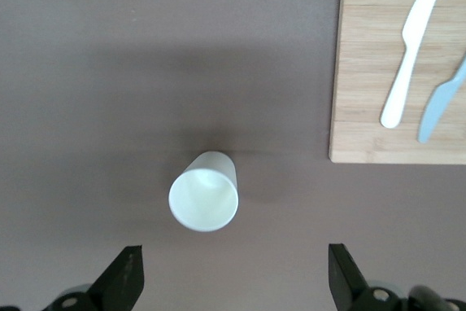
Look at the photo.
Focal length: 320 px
Which direction, left or right, would the cup seen at (202, 198) travel in this view if relocated farther from the gripper on the same side?
Left.
Which of right or left would make the claim 'the cup seen at (202, 198) isn't on the gripper's ___' a lie, judging by the camera view?
Left.
